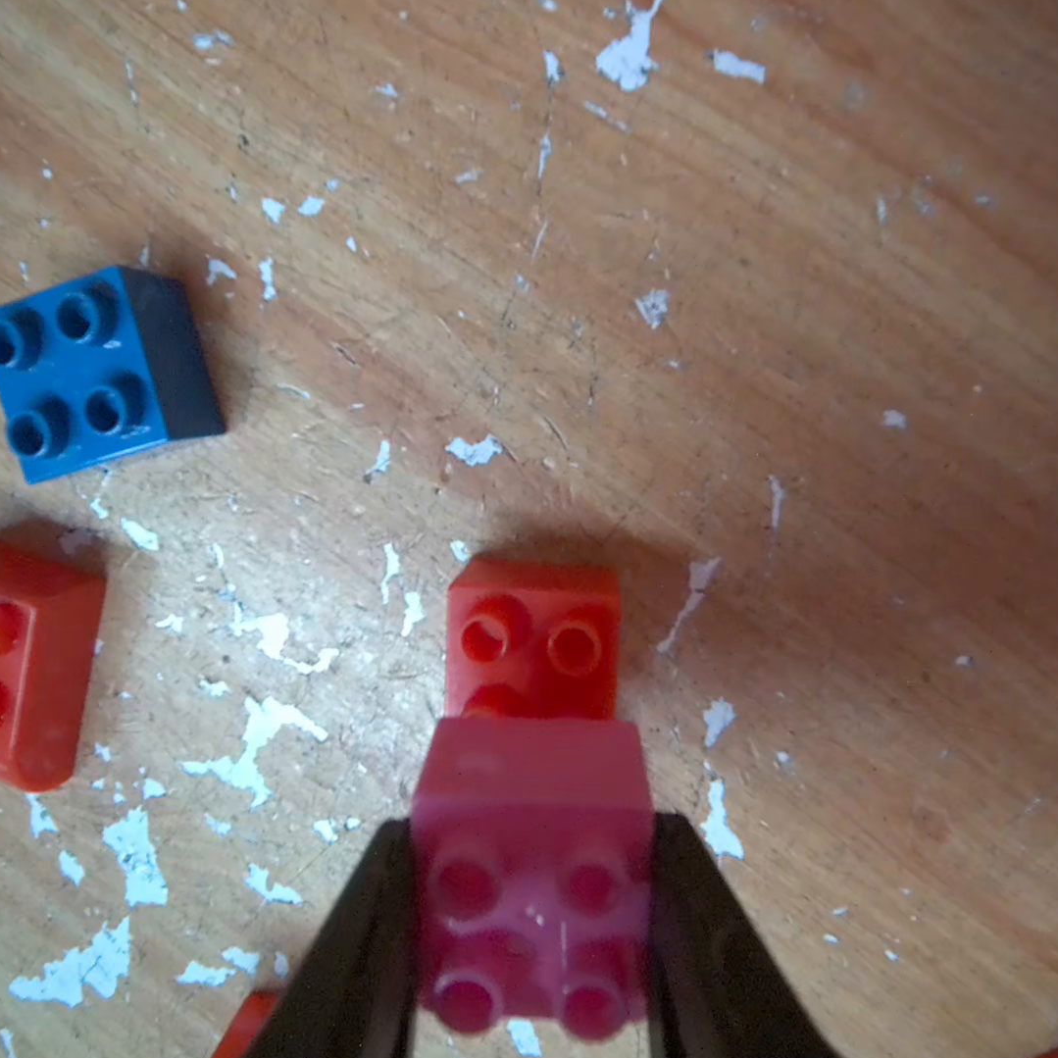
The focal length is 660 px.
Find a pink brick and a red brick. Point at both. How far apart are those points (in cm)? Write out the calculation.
Pink brick: pixel (535, 907), depth ≈ 7.8 cm
Red brick: pixel (535, 632), depth ≈ 11.7 cm
Difference in the image plane ≈ 2.2 cm
Depth difference = 11.7 − 7.8 = 3.9 cm
Distance = √(difference in the image plane² + depth difference²) = √(2.2² + 3.9²) = 4.5 cm
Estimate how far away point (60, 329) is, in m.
0.120
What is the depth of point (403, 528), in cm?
14.1
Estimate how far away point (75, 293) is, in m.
0.118
